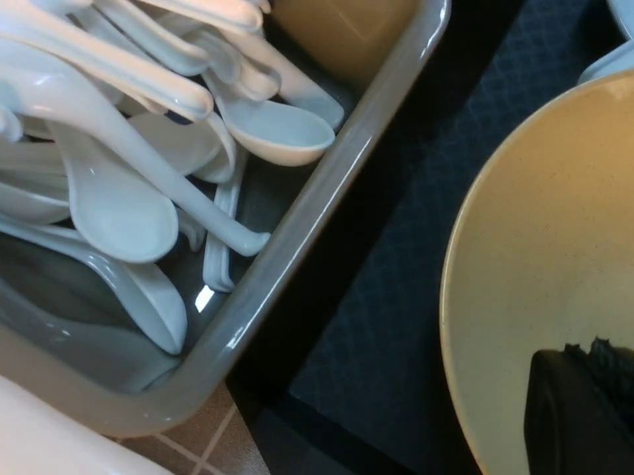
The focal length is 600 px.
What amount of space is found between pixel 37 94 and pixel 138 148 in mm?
44

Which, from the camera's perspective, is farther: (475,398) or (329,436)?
(329,436)

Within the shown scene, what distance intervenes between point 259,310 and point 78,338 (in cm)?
11.6

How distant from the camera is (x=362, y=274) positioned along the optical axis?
1.004ft

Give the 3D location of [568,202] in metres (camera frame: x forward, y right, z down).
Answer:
(0.272, 0.117, -0.016)

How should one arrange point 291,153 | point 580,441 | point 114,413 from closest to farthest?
point 580,441, point 114,413, point 291,153

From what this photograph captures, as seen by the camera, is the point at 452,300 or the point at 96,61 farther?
the point at 96,61

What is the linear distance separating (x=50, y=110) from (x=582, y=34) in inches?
11.23

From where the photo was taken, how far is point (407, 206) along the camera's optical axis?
316 millimetres

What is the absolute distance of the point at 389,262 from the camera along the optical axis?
12.11 inches

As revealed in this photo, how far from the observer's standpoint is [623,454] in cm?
8.3

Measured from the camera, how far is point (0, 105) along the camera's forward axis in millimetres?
255

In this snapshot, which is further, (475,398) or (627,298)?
(627,298)

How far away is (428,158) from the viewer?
323 millimetres

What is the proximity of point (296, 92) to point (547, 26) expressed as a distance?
0.156 meters

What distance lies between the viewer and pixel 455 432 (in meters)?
0.286

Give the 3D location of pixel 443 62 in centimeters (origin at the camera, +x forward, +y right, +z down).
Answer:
(33.7, 7.2, -10.0)

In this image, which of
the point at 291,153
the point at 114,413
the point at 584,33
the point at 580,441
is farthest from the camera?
the point at 584,33

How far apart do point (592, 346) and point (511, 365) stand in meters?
0.055

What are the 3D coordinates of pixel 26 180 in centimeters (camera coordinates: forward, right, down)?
(29.3, -13.6, -2.7)

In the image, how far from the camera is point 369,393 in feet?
0.955

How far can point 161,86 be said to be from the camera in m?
0.263

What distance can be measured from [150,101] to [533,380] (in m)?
0.213
